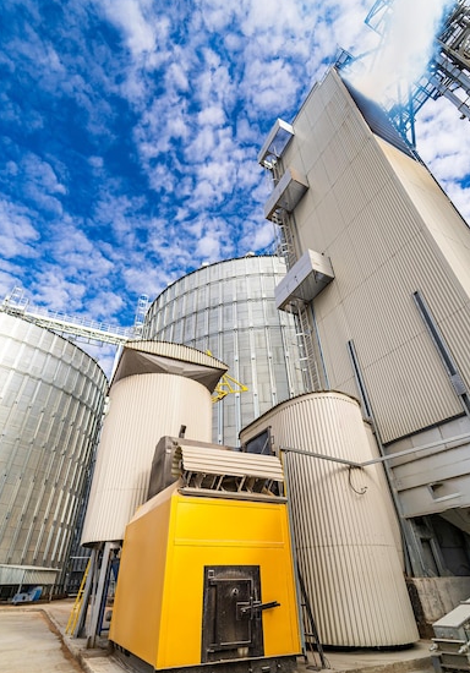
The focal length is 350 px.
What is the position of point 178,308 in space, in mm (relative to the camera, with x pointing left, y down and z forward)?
(5076, -2471, 30948)

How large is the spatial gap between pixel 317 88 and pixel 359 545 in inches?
948

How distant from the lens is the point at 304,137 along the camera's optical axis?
21.8 m

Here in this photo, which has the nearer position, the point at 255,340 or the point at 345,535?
the point at 345,535

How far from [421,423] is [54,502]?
1035 inches

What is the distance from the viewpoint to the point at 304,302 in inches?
751

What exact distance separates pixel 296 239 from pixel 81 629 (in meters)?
20.0

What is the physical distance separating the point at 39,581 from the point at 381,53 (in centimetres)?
4178

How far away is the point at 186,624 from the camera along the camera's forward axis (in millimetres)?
5480

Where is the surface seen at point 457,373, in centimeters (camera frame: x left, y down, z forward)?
(-669, 112, 1063)

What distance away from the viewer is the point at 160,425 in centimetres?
1325

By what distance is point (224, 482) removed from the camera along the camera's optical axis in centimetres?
794

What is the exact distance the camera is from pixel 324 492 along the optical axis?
936 centimetres

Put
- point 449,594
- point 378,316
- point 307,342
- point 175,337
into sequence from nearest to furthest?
1. point 449,594
2. point 378,316
3. point 307,342
4. point 175,337

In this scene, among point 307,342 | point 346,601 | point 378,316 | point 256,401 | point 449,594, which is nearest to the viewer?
point 346,601

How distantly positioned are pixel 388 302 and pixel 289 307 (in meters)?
6.92

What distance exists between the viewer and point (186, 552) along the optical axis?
5.89 m

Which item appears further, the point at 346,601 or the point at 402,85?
the point at 402,85

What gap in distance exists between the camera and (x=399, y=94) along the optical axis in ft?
74.9

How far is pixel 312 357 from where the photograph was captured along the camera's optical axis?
58.2ft

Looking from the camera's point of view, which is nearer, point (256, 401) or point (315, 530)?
point (315, 530)

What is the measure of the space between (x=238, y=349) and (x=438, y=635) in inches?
780

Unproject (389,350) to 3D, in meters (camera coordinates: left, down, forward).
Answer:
(-5.77, 0.52, 13.11)
